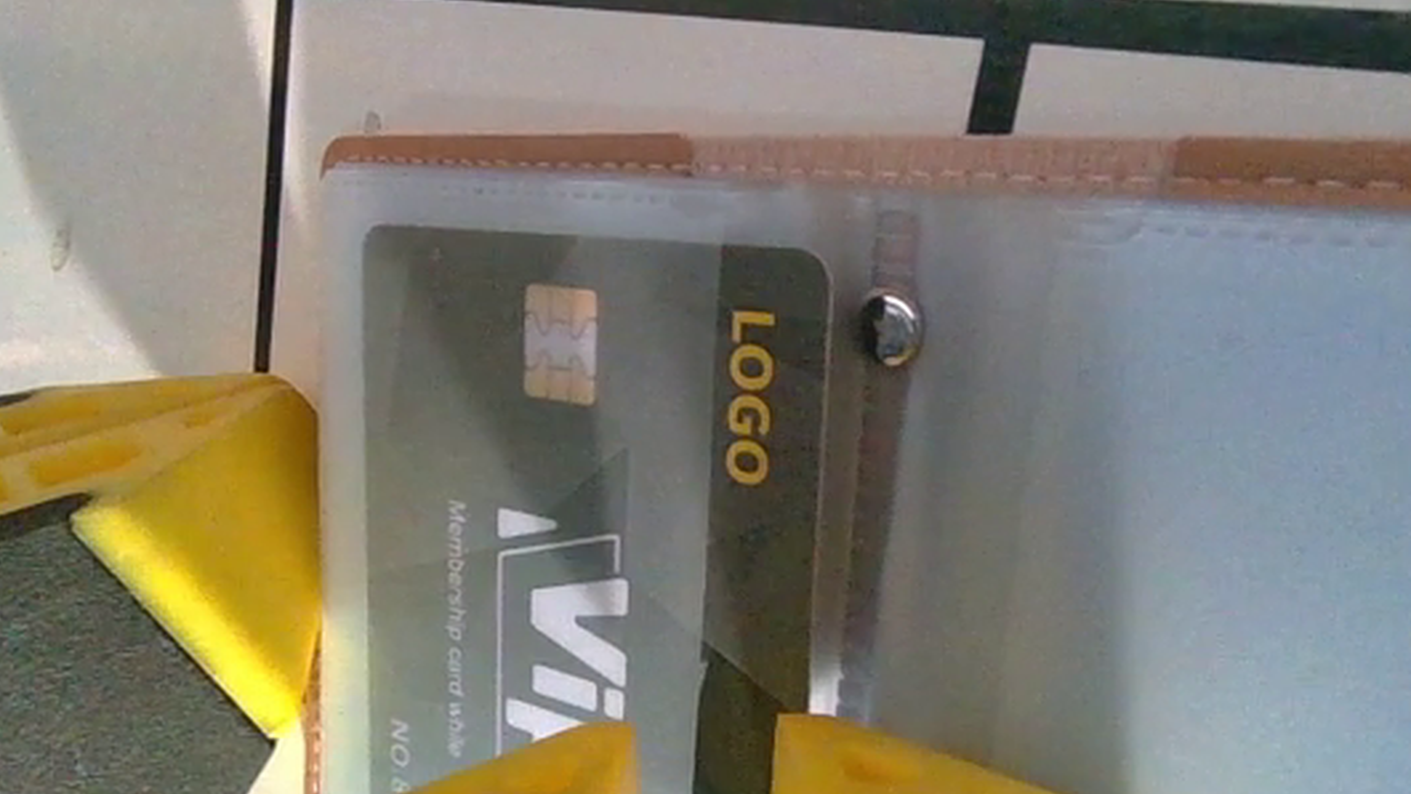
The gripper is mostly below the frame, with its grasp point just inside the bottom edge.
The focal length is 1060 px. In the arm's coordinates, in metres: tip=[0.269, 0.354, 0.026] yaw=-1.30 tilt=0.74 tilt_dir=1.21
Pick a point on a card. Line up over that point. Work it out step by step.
Card: pixel (608, 459)
Going straight down, the gripper lands at: (726, 763)
Offset right in the image ~ -0.011 m
Offset up in the image ~ 0.027 m
Image right, in the arm's axes = (cos(yaw), sin(yaw)) = (cos(-1.30), sin(-1.30)) = (0.267, -0.964)
Image up, in the arm's axes = (-sin(yaw), cos(yaw)) = (0.964, 0.267)
Move = offset right * image right + offset up * image up = -0.011 * (0.267, -0.964) + 0.027 * (0.964, 0.267) = (0.023, 0.018) m
Target = tip + move = (0.269, 0.354) + (0.023, 0.018) = (0.292, 0.372) m
Distance to move = sqrt(0.023**2 + 0.018**2) = 0.029 m
Lined up before the move (within 0.02 m)? 0.029 >= 0.02, so no
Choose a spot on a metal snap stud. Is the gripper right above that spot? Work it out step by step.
Metal snap stud: pixel (895, 331)
Going straight down, the gripper lands at: (726, 763)
Offset right in the image ~ 0.016 m
Offset up in the image ~ 0.039 m
Image right, in the arm's axes = (cos(yaw), sin(yaw)) = (cos(-1.30), sin(-1.30)) = (0.267, -0.964)
Image up, in the arm's axes = (-sin(yaw), cos(yaw)) = (0.964, 0.267)
Move = offset right * image right + offset up * image up = 0.016 * (0.267, -0.964) + 0.039 * (0.964, 0.267) = (0.042, -0.005) m
Target = tip + move = (0.269, 0.354) + (0.042, -0.005) = (0.311, 0.349) m
Distance to move = sqrt(0.042**2 + (-0.005)**2) = 0.042 m
Lined up (within 0.02 m)? 0.042 >= 0.02, so no
